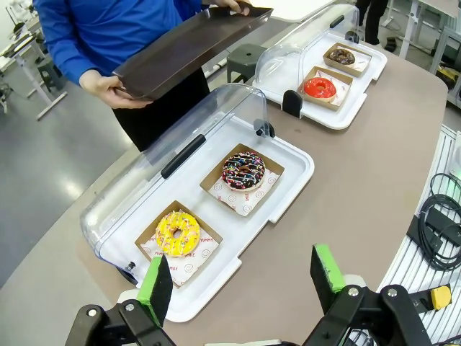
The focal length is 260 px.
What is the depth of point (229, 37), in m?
0.558
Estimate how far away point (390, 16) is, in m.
2.564
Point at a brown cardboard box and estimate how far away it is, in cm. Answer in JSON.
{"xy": [338, 46], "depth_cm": 79.3}
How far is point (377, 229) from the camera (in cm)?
48.5
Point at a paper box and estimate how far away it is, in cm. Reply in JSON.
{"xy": [361, 65], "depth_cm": 73.8}
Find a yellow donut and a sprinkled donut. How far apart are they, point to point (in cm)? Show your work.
Yellow donut: at (173, 246), depth: about 49.4 cm
Sprinkled donut: at (243, 169), depth: about 56.4 cm
Difference across the image: about 20.9 cm
Depth difference = 56.4 - 49.4 = 7.0 cm
Total distance = sqrt(difference across the image^2 + depth difference^2) = sqrt(20.9^2 + 7.0^2) = 22.0 cm
